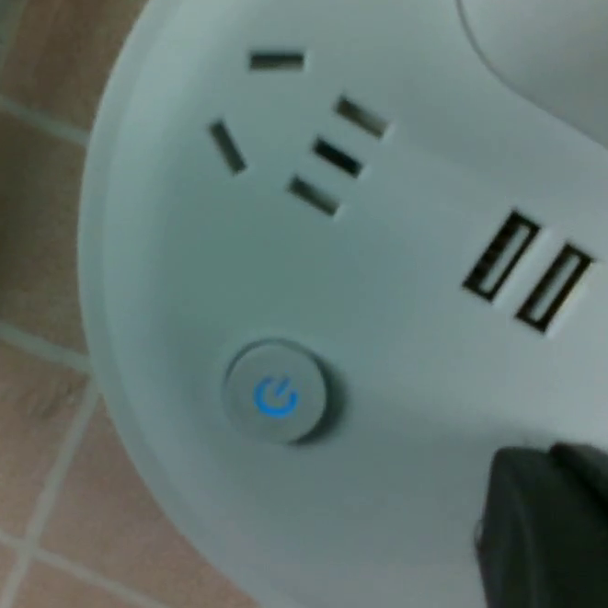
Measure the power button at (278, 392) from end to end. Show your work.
Physical size: about 1.5 cm
Edge pixels: (227, 375), (325, 408)
Size in the image = sqrt((325 - 227)^2 + (408 - 375)^2) = 103 px
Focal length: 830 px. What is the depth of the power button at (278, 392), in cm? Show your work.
Depth = focal length * physical size / size in the image = 830 * 1.5 / 103 = 12.1 cm
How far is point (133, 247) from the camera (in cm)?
12.5
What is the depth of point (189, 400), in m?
0.127
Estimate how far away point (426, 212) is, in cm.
11.8
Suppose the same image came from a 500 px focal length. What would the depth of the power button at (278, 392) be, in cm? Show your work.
Depth = focal length * physical size / size in the image = 500 * 1.5 / 103 = 7.3 cm
